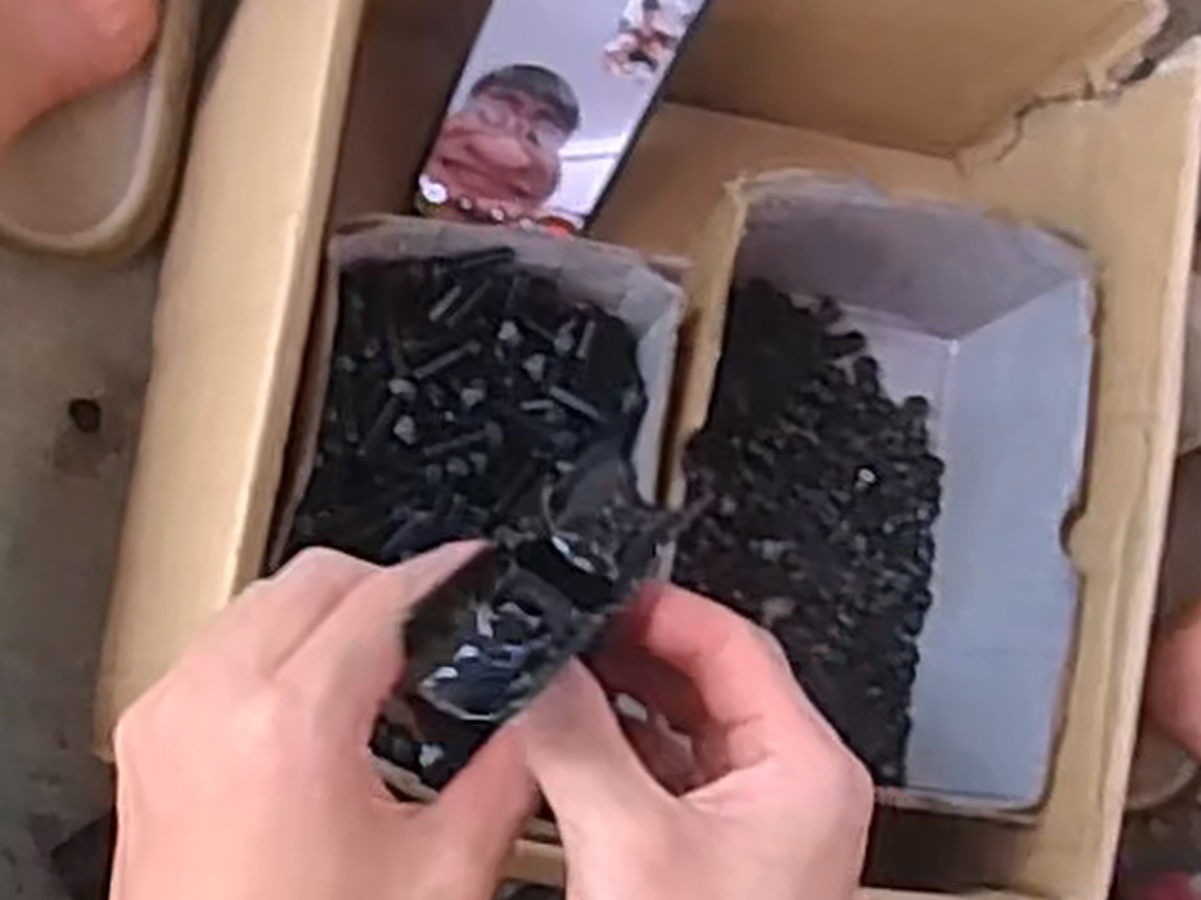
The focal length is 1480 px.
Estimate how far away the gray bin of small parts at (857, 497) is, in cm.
55.8
